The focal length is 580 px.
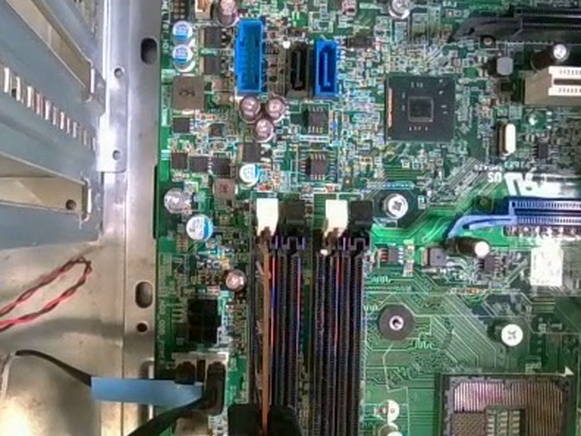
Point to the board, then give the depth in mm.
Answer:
(455, 179), 202 mm

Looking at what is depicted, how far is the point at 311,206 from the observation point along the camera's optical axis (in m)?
0.193

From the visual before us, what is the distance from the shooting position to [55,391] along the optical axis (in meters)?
0.192

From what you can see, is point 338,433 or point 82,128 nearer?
point 82,128

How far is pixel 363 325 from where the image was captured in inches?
7.66

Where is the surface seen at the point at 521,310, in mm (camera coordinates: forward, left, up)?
(205, -77, -32)

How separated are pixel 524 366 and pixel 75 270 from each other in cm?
15.7

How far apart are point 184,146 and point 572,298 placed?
0.463ft

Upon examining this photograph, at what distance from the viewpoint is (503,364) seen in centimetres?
20.3

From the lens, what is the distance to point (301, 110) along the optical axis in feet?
0.642

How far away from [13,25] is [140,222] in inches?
4.00

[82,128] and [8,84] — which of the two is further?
[82,128]

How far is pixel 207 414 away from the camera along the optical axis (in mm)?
172

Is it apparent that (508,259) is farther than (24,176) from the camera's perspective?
Yes

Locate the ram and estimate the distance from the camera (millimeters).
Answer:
(264, 328), 182 millimeters

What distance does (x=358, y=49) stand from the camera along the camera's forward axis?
19.8 cm

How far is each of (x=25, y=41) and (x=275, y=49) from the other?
0.319 feet

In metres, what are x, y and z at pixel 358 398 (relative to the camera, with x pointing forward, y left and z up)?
(0.192, -0.022, -0.059)

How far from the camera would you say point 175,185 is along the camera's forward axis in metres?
0.190
